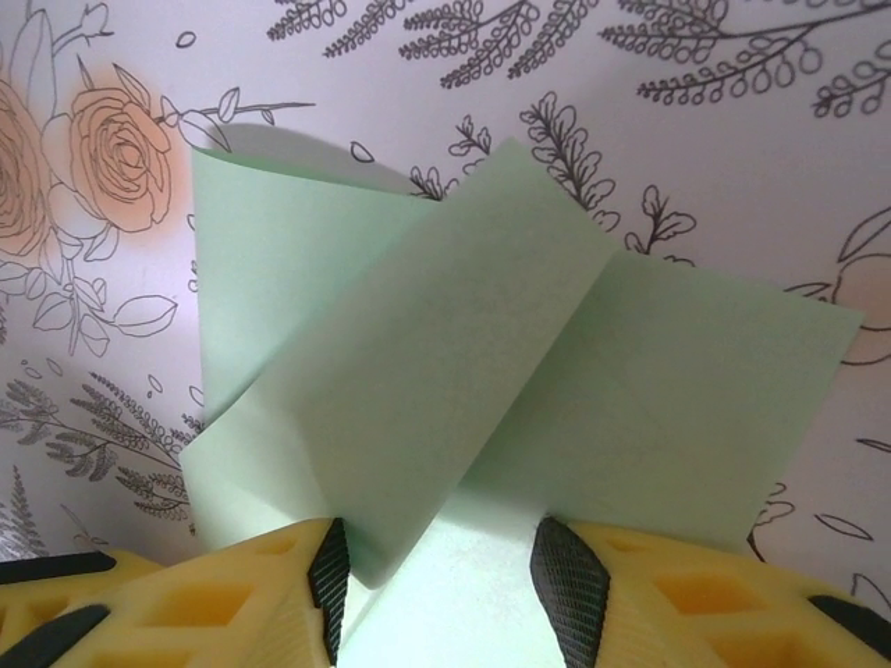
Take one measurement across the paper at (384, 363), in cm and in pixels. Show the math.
Real size ≈ 3.4 cm
Edge pixels: (325, 310), (479, 449)
Size in the image = √((479 − 325)² + (449 − 310)²) = 207 px
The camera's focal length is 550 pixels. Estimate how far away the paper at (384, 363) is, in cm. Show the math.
Depth = focal length × real size / size in the image = 550 × 3.4 / 207 = 9.0 cm
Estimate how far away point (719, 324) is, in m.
0.07
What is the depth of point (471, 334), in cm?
8.1
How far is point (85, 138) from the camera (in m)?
0.10
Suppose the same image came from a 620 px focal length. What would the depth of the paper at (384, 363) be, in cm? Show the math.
Depth = focal length × real size / size in the image = 620 × 3.4 / 207 = 10.2 cm
